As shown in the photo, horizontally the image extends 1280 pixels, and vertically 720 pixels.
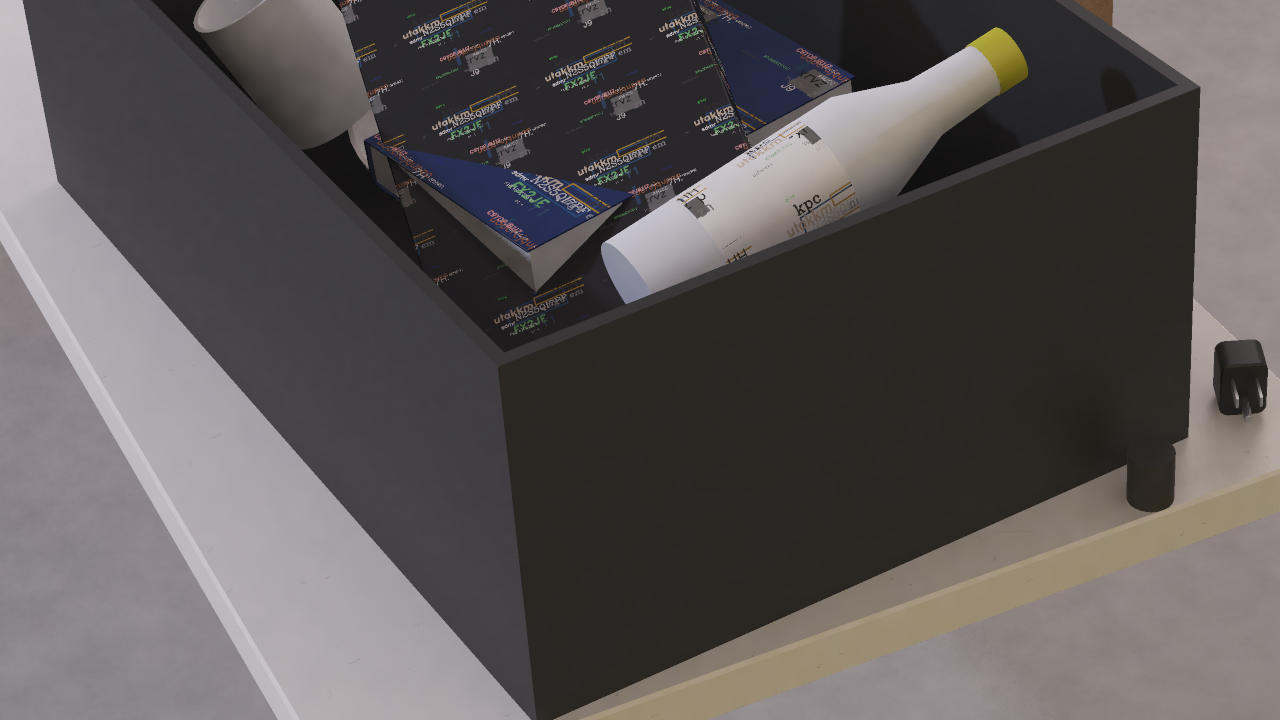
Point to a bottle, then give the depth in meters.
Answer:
(810, 171), 1.726 meters

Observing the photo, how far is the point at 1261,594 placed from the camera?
271.5 cm

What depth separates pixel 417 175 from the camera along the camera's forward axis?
184.4 centimetres

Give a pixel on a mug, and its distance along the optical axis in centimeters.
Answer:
[290, 63], 203.4 centimeters

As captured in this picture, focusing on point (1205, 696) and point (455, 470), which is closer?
point (455, 470)

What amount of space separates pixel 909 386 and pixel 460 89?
303 mm

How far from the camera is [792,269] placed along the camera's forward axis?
1.670 m

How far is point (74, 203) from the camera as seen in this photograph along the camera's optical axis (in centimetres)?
213.9

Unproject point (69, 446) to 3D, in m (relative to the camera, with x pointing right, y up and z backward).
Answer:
(-0.479, -0.073, -2.966)

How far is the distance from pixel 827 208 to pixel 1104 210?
0.144 m

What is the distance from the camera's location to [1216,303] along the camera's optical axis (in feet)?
9.924

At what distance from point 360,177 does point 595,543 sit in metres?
0.509

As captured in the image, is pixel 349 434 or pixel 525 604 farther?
pixel 349 434

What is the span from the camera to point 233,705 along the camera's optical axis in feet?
8.819

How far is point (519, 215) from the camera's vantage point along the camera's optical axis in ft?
5.918

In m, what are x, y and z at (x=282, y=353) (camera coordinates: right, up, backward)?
(-0.191, 0.003, -1.882)

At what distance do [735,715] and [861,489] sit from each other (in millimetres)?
896

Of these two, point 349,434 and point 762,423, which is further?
point 349,434

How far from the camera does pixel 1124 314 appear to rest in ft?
5.934
